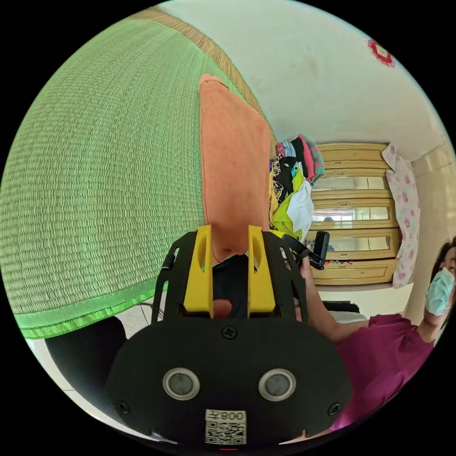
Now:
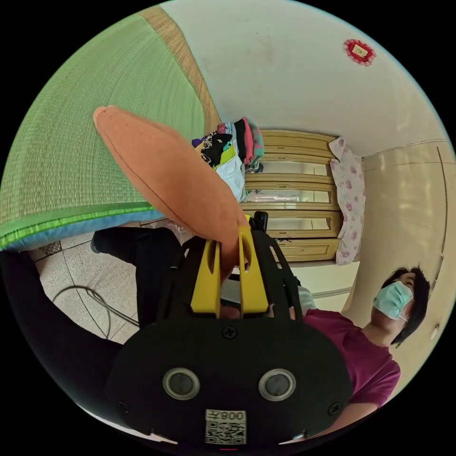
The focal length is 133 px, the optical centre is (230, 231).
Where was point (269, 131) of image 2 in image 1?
[324, 145]
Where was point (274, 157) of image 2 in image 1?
[333, 173]
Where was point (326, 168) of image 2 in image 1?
[383, 181]
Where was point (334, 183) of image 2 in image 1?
[392, 197]
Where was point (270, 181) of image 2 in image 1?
[331, 199]
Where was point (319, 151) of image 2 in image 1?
[374, 163]
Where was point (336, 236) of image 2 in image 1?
[395, 256]
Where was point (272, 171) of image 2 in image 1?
[331, 188]
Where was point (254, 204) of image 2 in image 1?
[316, 223]
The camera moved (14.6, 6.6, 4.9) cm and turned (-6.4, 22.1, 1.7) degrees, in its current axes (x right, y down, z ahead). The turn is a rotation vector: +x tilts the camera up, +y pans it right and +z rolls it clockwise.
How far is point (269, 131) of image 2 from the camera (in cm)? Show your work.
In image 1: (324, 145)
Lens distortion: too large to triangulate
Depth ≈ 178.2 cm
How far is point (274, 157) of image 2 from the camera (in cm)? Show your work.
In image 1: (333, 173)
Lens distortion: too large to triangulate
Depth ≈ 188.2 cm
